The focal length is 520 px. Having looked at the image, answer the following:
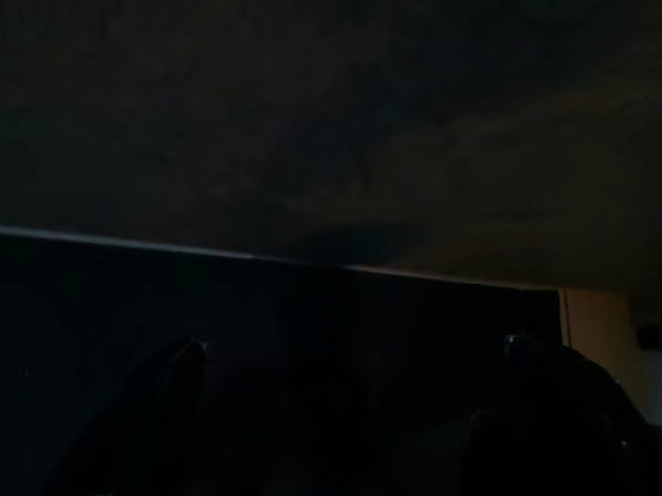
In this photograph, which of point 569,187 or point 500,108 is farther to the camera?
point 569,187

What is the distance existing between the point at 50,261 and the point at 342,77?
44.5 centimetres

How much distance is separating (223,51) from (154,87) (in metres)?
0.055

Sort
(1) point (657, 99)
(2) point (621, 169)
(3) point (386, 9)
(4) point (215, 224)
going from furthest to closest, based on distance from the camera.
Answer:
(4) point (215, 224) > (2) point (621, 169) > (1) point (657, 99) > (3) point (386, 9)

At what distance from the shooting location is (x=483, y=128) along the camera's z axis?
0.305m

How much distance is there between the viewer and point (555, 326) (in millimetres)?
809

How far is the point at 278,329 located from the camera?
25.15 inches

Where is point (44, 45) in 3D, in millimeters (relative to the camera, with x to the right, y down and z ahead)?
(-136, -96, 244)

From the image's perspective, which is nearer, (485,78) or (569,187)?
(485,78)

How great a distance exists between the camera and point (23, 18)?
0.740ft

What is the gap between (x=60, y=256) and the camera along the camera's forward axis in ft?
1.855

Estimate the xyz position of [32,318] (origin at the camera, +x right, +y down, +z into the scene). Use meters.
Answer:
(-0.318, 0.075, 0.544)

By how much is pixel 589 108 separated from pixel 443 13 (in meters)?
0.115

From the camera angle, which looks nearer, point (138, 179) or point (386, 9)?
point (386, 9)

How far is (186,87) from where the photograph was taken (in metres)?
0.274

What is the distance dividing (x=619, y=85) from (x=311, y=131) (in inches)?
6.44

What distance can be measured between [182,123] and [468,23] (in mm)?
174

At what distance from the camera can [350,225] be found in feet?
1.625

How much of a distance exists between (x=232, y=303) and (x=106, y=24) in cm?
42.7

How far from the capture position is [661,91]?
0.264m

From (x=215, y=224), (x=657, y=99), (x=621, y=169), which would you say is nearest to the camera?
(x=657, y=99)

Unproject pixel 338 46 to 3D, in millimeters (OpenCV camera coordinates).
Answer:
(4, -92, 237)

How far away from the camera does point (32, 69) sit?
0.262 metres
